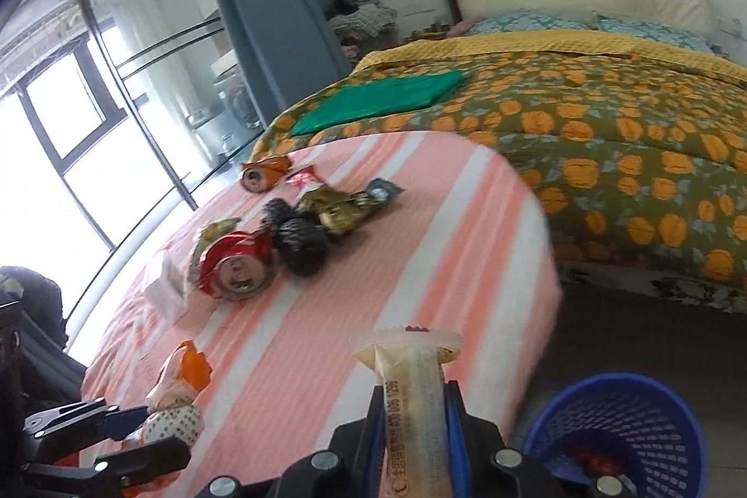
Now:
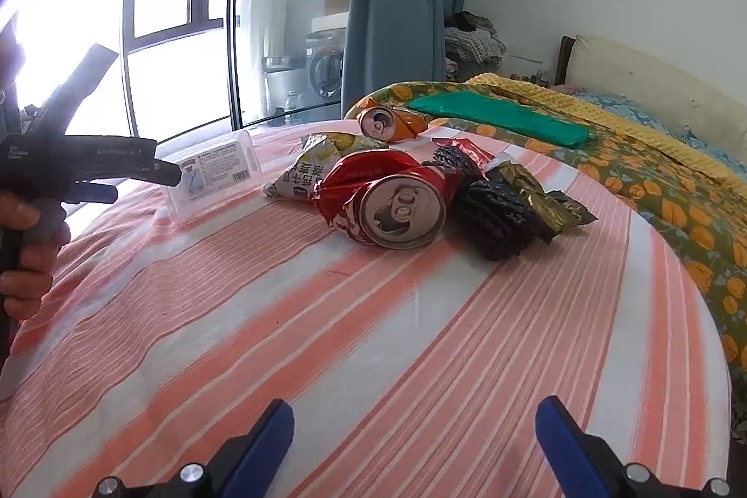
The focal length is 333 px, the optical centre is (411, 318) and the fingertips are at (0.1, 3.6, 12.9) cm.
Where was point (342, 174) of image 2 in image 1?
[206, 266]
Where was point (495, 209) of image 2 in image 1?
[287, 246]
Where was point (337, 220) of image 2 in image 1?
[215, 295]
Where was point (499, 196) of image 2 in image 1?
[287, 236]
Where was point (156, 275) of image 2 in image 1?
[143, 367]
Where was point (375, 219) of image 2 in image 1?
[232, 285]
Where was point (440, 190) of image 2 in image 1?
[253, 254]
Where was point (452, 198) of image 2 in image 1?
[270, 248]
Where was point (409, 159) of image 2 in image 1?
[236, 237]
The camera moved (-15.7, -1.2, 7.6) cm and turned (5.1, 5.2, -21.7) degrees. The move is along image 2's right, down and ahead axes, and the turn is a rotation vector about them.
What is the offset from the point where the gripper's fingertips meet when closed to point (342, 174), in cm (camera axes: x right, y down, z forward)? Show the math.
Same point in image 1: (206, 266)
Lens distortion: too large to triangulate
Depth ~ 19.6 cm
Right of the camera ~ -4.4 cm
Down from the camera ~ -9.2 cm
From the fingertips = (right, down, depth) - fingertips = (-4.4, -9.2, 19.6) - (0.1, 3.6, 12.9) = (-4.5, -12.8, 6.7) cm
Between the fingers? no
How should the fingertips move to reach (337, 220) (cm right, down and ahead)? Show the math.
Same point in image 1: (215, 295)
Lens distortion: too large to triangulate
Depth ~ 20.1 cm
Right of the camera ~ -4.7 cm
Down from the camera ~ -6.2 cm
From the fingertips = (right, down, depth) - fingertips = (-4.7, -6.2, 20.1) - (0.1, 3.6, 12.9) = (-4.8, -9.8, 7.2) cm
Between the fingers? no
